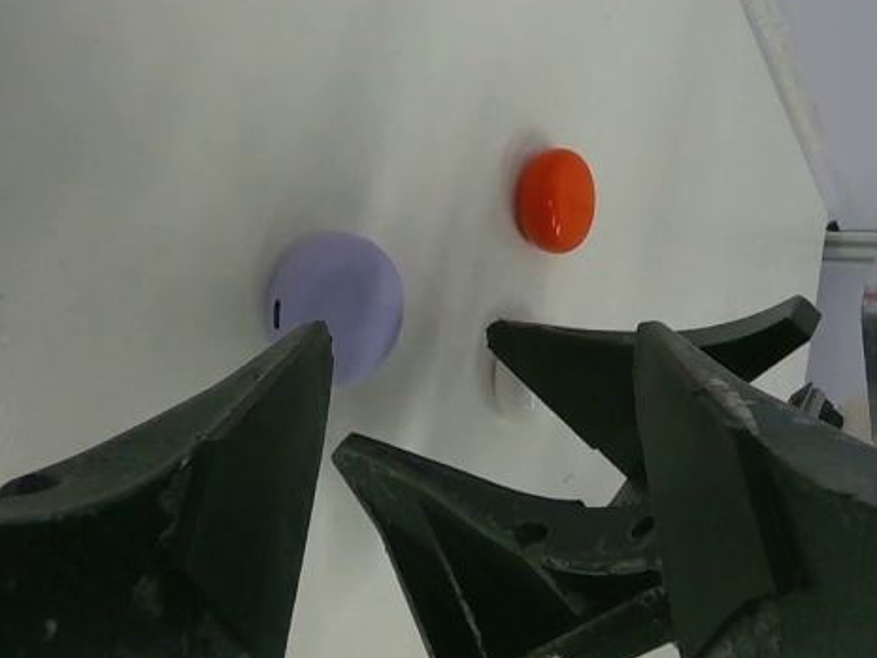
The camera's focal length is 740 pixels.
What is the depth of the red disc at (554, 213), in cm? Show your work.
Physical size ≈ 4.8 cm
Edges: (554, 148), (554, 253)
Size in the image = 253 − 148 = 105 px
Distance = focal length × physical size / size in the image = 740 × 4.8 / 105 = 33.8 cm
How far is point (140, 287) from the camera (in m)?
0.195
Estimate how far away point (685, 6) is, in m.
0.495
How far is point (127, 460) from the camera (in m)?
0.083
